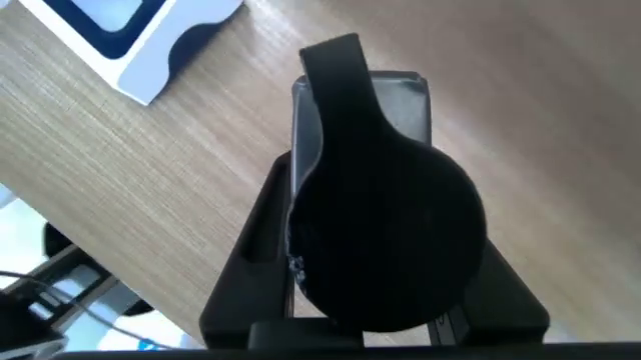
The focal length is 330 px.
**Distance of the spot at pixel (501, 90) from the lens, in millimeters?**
roughly 261mm

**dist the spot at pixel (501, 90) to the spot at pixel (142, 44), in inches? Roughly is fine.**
roughly 10in

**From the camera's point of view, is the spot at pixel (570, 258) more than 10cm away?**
yep

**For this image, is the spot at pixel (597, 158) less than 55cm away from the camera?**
yep

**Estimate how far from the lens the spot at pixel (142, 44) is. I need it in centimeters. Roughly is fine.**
roughly 20cm

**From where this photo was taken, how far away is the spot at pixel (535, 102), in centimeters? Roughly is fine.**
roughly 26cm

